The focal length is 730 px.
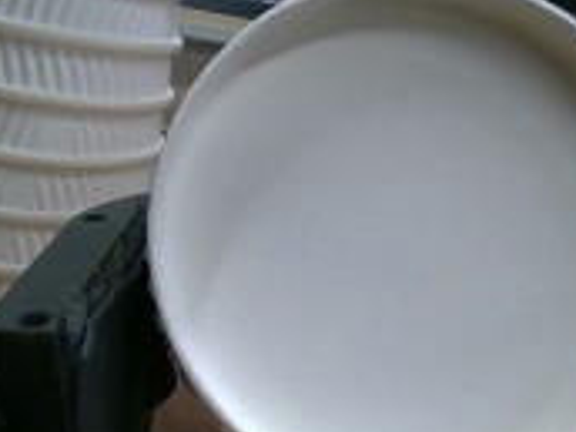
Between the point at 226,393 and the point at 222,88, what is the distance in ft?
0.120

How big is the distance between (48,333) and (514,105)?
0.061m

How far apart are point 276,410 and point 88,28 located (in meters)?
0.129

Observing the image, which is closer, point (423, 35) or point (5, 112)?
point (423, 35)

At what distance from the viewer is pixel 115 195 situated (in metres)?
0.207

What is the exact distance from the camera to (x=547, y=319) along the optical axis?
87 mm

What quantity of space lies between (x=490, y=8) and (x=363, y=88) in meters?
0.018

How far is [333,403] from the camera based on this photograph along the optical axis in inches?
3.38

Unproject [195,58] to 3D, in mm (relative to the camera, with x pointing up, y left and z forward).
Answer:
(372, 216, 1743)

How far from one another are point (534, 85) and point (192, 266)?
0.048 metres

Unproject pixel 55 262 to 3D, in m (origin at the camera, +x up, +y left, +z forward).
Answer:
(-0.006, 0.027, 0.085)

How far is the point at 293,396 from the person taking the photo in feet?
0.282

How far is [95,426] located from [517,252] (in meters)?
0.053

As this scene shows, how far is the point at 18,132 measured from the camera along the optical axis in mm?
186

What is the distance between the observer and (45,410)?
7.3 cm

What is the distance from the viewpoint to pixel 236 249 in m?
0.090

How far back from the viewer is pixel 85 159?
193mm

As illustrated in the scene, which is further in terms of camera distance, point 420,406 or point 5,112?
point 5,112

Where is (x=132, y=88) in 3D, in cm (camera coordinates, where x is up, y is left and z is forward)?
(3.4, 4.2, 19.9)

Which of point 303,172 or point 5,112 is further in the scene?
point 5,112

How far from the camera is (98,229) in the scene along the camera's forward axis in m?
0.095
